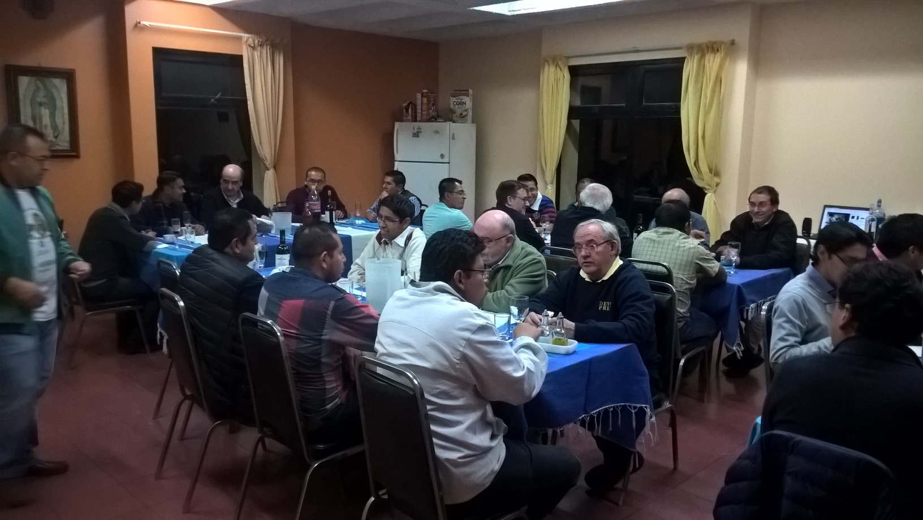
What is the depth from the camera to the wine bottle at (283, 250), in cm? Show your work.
Edges: (282, 229), (282, 266)
Actual size across the line of sight ≈ 20.1 cm
Size in the image = 266 - 229 = 37 px
Focal length ≈ 760 px
Depth = focal length × actual size / size in the image = 760 × 20.1 / 37 = 412.9 cm
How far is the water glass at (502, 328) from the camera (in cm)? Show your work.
Edges: (501, 313), (506, 340)
Actual size across the line of sight ≈ 11.2 cm
Size in the image = √((506 - 501)² + (340 - 313)²) = 27 px
Depth = focal length × actual size / size in the image = 760 × 11.2 / 27 = 315.3 cm
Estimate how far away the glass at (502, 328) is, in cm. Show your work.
Edges: (500, 313), (508, 340)
Actual size across the line of sight ≈ 11.5 cm
Size in the image = √((508 - 500)² + (340 - 313)²) = 28 px
Depth = focal length × actual size / size in the image = 760 × 11.5 / 28 = 312.1 cm
